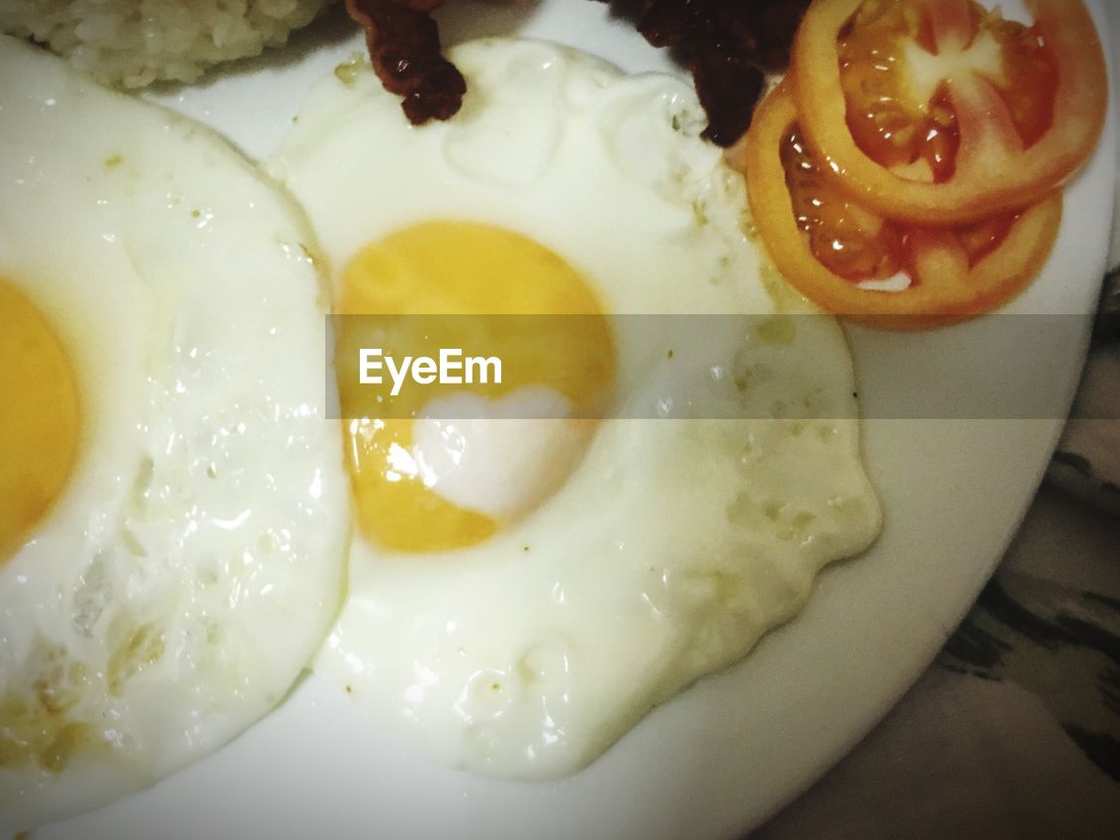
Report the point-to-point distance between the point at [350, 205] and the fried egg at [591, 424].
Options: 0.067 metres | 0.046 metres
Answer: 0.046 metres
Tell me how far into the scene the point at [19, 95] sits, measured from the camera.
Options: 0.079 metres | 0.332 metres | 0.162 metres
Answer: 0.162 metres
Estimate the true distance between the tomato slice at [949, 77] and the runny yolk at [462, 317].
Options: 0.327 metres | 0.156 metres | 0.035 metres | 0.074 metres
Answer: 0.074 metres
